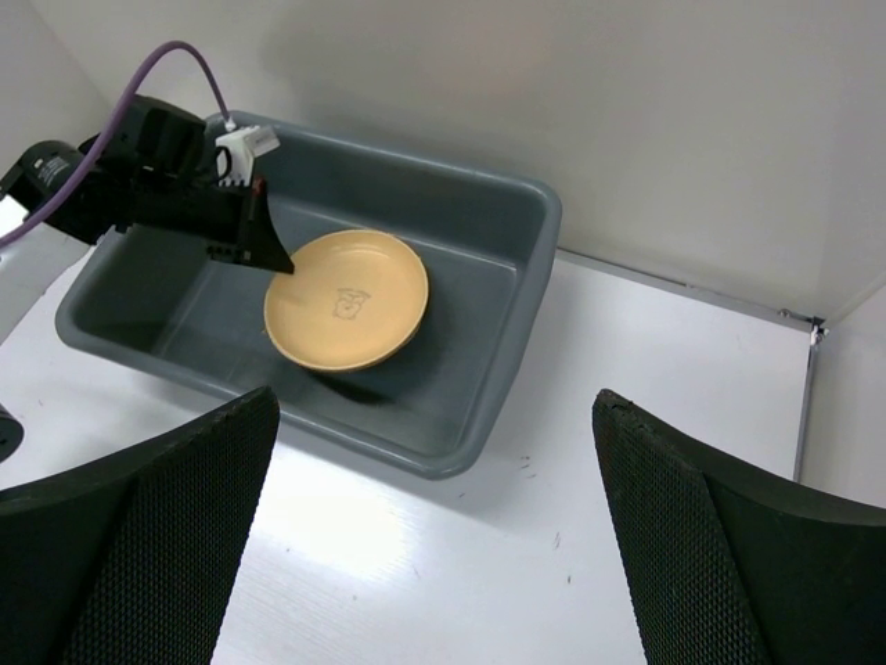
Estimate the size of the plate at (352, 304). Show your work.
Actual size ≈ 21.1 cm
Edge pixels: (265, 300), (427, 300)
Size in the image = 427 - 265 = 162 px
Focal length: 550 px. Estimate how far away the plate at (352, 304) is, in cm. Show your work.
Depth = focal length * actual size / size in the image = 550 * 21.1 / 162 = 71.6 cm
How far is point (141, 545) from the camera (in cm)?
8.5
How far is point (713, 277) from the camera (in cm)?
72.7
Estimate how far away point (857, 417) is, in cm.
57.3
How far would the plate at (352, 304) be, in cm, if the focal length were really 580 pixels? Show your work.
Depth = focal length * actual size / size in the image = 580 * 21.1 / 162 = 75.5 cm
